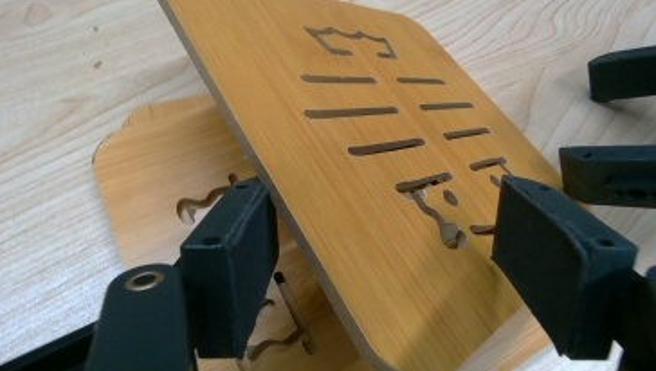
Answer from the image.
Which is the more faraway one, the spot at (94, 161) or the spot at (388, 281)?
The spot at (94, 161)
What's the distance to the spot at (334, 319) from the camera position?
About 0.126 m
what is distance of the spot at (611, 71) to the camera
About 0.184 m
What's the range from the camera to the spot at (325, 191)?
About 0.090 m
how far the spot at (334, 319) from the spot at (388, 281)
About 0.051 m
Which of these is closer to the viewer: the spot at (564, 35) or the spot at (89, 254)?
The spot at (89, 254)
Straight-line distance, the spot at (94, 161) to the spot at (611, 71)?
About 0.233 m
